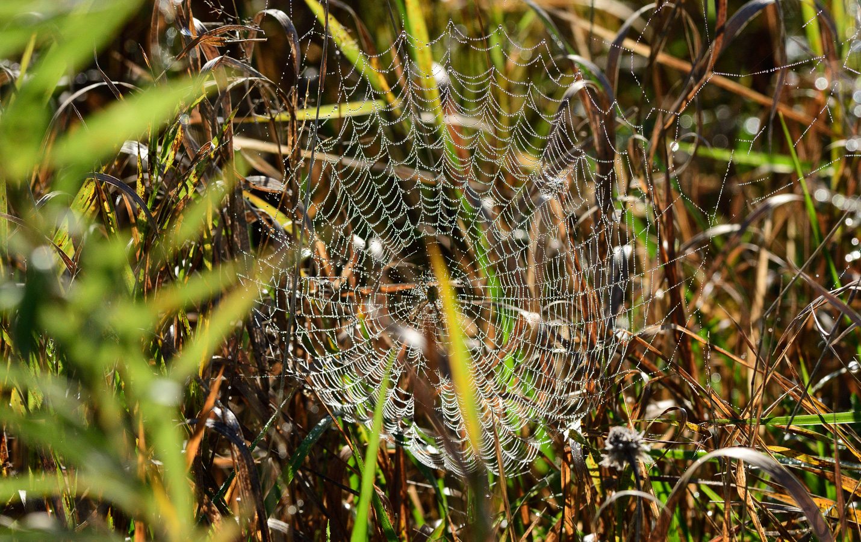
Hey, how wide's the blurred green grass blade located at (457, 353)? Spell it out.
one centimetre
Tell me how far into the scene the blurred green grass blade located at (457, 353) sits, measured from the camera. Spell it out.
forty-four centimetres
